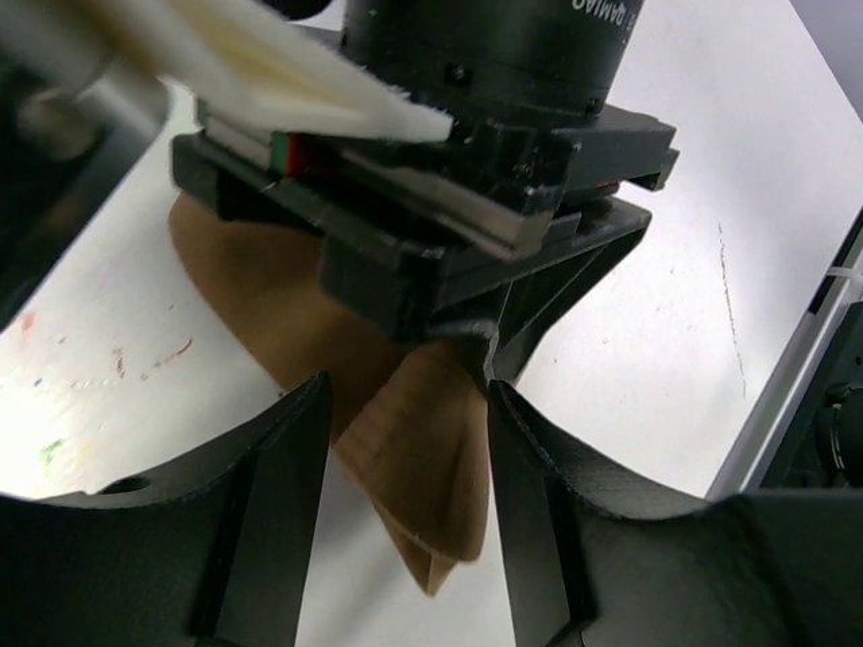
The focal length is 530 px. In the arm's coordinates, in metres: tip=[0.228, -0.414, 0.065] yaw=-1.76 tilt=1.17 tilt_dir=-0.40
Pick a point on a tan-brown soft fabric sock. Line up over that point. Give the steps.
Tan-brown soft fabric sock: pixel (409, 407)
Going straight down, the gripper lands at: (376, 397)
Gap right in the image ≈ 0.008 m
Gap up in the image ≈ -0.004 m
Image right, in the arm's axes = (cos(yaw), sin(yaw)) = (cos(-1.76), sin(-1.76)) = (-0.188, -0.982)
Image up, in the arm's axes = (-sin(yaw), cos(yaw)) = (0.982, -0.188)
Move = gap right · image right + gap up · image up = 0.008 · (-0.188, -0.982) + (-0.004) · (0.982, -0.188) = (-0.005, -0.007) m
Goal = tip + move = (0.228, -0.414) + (-0.005, -0.007) = (0.223, -0.421) m
Length of the move = √((-0.005)² + (-0.007)²) = 0.009 m
Already lined up (within 0.02 m)? 0.009 < 0.02, so yes
